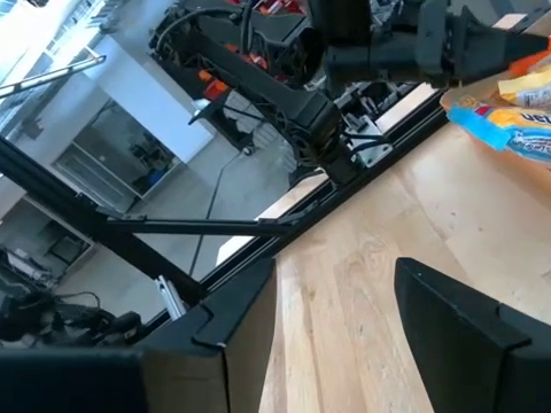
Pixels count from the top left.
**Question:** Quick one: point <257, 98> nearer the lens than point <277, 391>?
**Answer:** no

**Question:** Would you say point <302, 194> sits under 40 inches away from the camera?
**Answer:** yes

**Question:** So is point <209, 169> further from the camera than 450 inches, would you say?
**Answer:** no

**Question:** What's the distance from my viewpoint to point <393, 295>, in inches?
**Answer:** 15.6 inches

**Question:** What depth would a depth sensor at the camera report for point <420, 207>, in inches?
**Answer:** 18.1 inches

